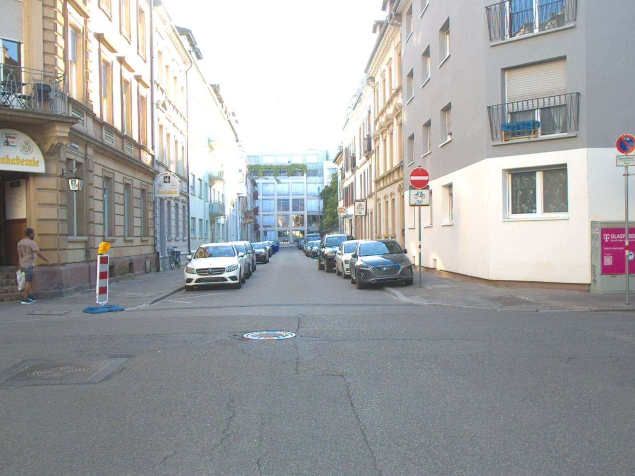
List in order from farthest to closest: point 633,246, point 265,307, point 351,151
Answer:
1. point 351,151
2. point 633,246
3. point 265,307

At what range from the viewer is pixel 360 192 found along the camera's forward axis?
51.9 m

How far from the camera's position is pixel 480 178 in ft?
61.9

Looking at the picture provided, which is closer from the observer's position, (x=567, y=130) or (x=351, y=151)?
(x=567, y=130)

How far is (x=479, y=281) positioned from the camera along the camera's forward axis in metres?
19.4

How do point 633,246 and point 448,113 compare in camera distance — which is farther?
point 448,113

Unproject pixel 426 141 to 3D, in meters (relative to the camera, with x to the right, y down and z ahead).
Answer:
(4.44, -3.72, 26.57)

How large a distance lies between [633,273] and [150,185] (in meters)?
20.8

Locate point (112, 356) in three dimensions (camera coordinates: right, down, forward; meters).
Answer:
(-2.65, 1.46, 8.43)

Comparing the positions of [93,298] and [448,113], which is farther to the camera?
[448,113]

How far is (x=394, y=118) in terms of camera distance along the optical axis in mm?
34192

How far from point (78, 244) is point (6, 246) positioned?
1964 mm

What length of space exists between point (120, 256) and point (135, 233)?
274 centimetres

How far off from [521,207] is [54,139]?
41.2ft

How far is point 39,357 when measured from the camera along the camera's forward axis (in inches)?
331

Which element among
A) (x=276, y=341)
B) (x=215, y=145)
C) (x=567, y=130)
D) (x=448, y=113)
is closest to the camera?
(x=276, y=341)

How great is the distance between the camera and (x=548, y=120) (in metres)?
16.8

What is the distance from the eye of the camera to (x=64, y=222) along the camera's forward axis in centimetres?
1791

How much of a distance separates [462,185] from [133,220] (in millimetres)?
13313

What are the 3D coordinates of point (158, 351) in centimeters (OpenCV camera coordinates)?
(-210, 143, 864)

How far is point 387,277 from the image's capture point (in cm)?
2005

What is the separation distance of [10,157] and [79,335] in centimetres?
826

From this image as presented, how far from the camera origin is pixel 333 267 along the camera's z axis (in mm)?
31590
